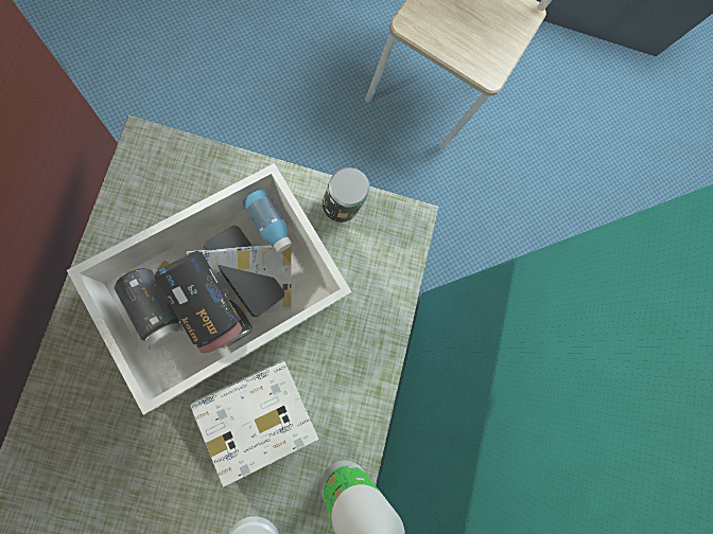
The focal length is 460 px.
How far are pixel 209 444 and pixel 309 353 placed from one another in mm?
238

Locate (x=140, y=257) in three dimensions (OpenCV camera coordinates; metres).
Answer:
(-0.387, -0.016, 0.802)

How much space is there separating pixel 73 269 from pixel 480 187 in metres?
1.695

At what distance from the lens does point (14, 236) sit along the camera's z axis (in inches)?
30.42

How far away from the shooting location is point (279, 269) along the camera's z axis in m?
0.824

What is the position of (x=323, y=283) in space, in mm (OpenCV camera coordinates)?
(-65, 32, 892)

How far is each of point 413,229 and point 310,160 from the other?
1089 millimetres

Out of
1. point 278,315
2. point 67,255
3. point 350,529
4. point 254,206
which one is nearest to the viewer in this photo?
point 350,529

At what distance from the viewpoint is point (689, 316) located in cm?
66.4

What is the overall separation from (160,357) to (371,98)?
1532 mm

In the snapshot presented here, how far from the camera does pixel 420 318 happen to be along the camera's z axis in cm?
183.0

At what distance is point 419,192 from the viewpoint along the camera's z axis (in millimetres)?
1989

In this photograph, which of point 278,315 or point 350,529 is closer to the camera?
point 350,529

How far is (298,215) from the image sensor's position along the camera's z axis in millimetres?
786

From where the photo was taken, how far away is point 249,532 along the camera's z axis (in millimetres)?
763

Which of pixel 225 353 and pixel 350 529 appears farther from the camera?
pixel 225 353

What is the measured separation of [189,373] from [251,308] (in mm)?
175

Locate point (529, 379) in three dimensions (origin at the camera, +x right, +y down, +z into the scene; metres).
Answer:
(0.354, 0.232, 0.985)

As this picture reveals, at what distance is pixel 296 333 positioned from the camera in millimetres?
869

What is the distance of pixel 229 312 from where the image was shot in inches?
28.17

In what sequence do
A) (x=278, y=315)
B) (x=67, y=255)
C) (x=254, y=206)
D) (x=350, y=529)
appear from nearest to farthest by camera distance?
(x=350, y=529)
(x=254, y=206)
(x=278, y=315)
(x=67, y=255)

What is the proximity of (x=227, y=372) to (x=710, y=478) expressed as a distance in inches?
27.42
